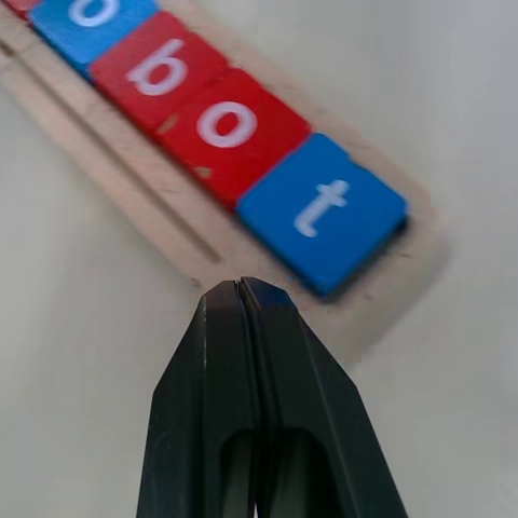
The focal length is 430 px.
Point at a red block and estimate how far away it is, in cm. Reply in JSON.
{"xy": [162, 64], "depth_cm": 13.0}
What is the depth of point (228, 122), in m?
0.12
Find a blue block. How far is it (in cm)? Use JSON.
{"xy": [321, 209], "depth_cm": 11.0}
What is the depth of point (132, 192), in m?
0.13
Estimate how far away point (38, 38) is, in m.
0.15
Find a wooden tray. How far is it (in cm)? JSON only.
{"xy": [207, 245], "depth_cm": 11.7}
